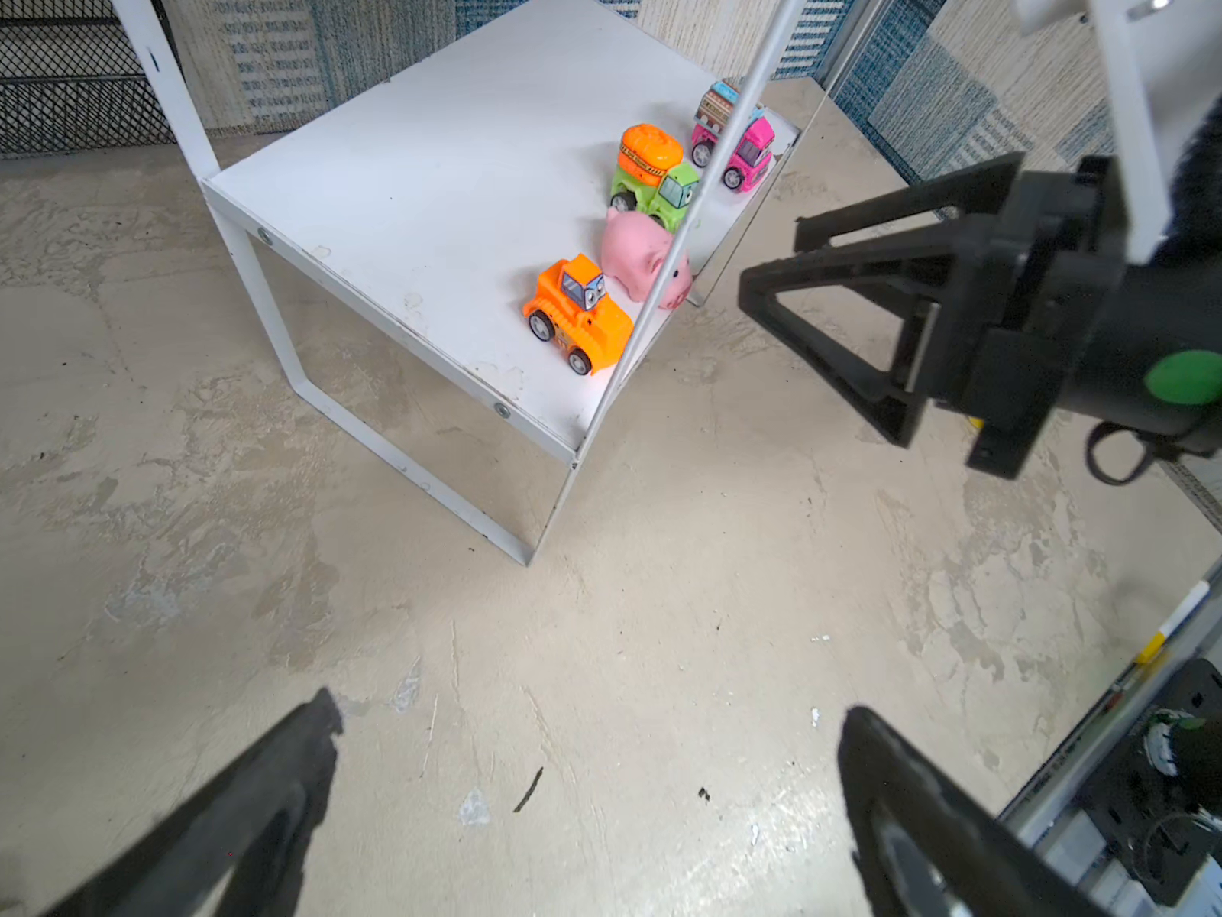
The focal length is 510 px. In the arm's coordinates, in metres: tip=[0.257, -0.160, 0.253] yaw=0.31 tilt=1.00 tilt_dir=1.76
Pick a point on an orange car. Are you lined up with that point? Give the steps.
Orange car: pixel (573, 313)
Going straight down, the gripper lands at: (500, 755)
Offset right in the image ≈ 0.007 m
Offset up in the image ≈ 0.145 m
Image right, in the arm's axes = (cos(yaw), sin(yaw)) = (cos(0.31), sin(0.31)) = (0.952, 0.305)
Image up, in the arm's axes = (-sin(yaw), cos(yaw)) = (-0.305, 0.952)
Move = offset right × image right + offset up × image up = 0.007 × (0.952, 0.305) + 0.145 × (-0.305, 0.952) = (-0.038, 0.140) m
Target = tip + move = (0.257, -0.160) + (-0.038, 0.140) = (0.219, -0.020) m
Distance to move = √((-0.038)² + 0.140²) = 0.145 m
Lined up (within 0.02 m)? 0.145 ≥ 0.02, so no
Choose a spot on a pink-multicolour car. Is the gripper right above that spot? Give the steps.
Pink-multicolour car: pixel (747, 166)
Going straight down, the gripper lands at: (500, 755)
Offset right in the image ≈ 0.106 m
Offset up in the image ≈ 0.268 m
Image right, in the arm's axes = (cos(yaw), sin(yaw)) = (cos(0.31), sin(0.31)) = (0.952, 0.305)
Image up, in the arm's axes = (-sin(yaw), cos(yaw)) = (-0.305, 0.952)
Move = offset right × image right + offset up × image up = 0.106 × (0.952, 0.305) + 0.268 × (-0.305, 0.952) = (0.019, 0.287) m
Target = tip + move = (0.257, -0.160) + (0.019, 0.287) = (0.276, 0.127) m
Distance to move = √(0.019² + 0.287²) = 0.288 m
Lined up (within 0.02 m)? 0.288 ≥ 0.02, so no
